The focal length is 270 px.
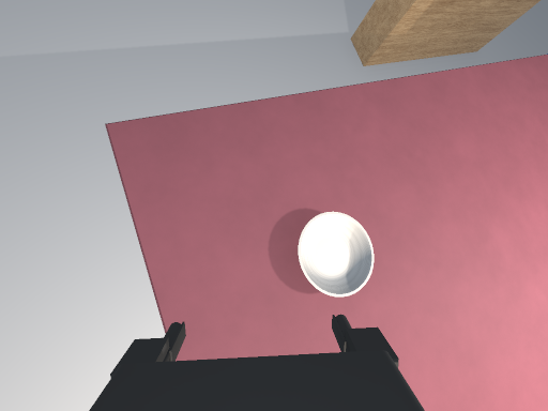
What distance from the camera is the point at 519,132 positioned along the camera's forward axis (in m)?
0.49

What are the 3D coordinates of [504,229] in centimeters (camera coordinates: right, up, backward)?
(36.4, -3.8, -41.9)

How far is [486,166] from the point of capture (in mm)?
445

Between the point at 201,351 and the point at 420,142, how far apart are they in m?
0.41

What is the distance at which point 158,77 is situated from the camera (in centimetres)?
97.7

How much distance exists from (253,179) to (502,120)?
0.49 metres

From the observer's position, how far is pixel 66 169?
81.4cm

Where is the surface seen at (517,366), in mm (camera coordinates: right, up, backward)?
(329, -218, -359)

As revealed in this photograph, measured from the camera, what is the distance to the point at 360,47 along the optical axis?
4.168 feet

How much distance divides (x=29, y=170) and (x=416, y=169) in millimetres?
1016

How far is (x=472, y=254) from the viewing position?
387mm

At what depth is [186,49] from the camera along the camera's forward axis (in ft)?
3.41

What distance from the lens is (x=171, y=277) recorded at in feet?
0.88

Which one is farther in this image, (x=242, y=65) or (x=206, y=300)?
(x=242, y=65)

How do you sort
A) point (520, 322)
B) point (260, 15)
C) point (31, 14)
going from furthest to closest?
point (260, 15) → point (31, 14) → point (520, 322)

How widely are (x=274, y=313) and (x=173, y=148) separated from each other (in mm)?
216

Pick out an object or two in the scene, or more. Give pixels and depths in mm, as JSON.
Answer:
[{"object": "bowl", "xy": [336, 254], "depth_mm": 322}]

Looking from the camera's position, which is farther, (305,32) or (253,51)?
(305,32)
